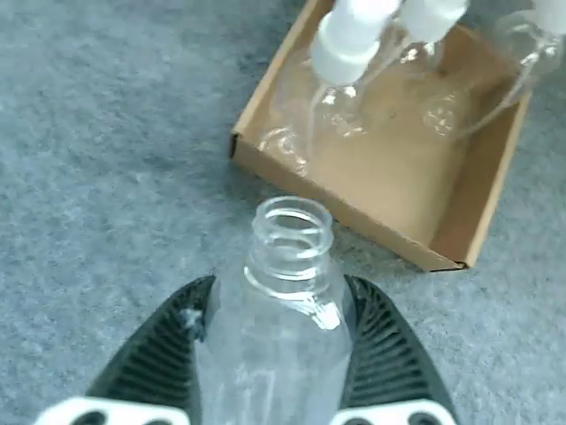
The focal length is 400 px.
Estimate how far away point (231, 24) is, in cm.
27.7
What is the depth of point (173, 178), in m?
0.243
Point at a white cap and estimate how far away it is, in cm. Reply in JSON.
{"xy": [345, 46], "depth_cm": 14.0}
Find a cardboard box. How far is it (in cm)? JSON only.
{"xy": [419, 194], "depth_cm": 27.6}
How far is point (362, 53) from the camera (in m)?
0.143
